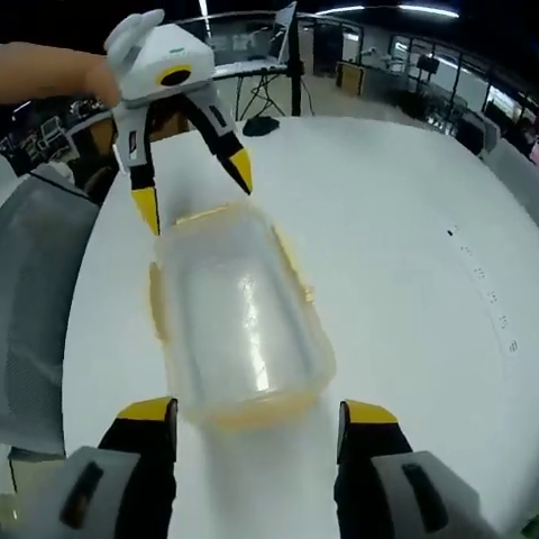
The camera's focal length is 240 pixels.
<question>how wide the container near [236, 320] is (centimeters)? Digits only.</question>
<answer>16.7</answer>
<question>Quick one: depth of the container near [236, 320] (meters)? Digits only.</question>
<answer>0.239</answer>
